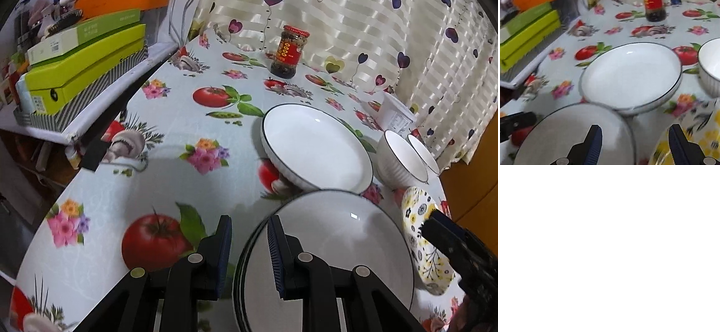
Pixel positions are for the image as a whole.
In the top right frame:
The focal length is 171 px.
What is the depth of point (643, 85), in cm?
29.1
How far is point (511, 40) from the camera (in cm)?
41.6
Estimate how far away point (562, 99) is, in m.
0.312
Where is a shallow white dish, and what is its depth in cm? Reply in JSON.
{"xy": [631, 77], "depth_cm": 31.4}
